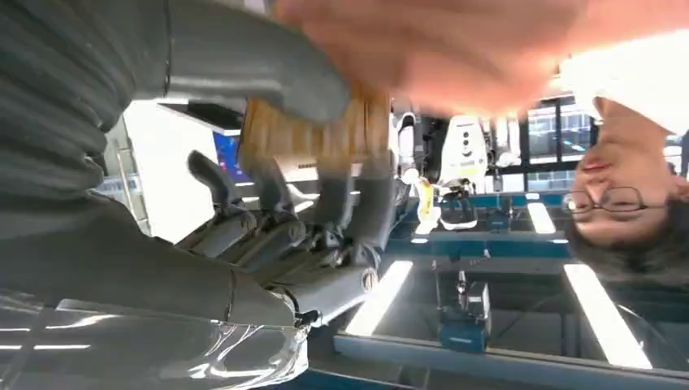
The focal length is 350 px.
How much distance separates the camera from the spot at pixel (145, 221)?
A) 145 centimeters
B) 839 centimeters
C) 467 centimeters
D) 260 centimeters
D)
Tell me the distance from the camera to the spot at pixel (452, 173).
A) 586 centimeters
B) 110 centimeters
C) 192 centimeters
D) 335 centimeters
C)
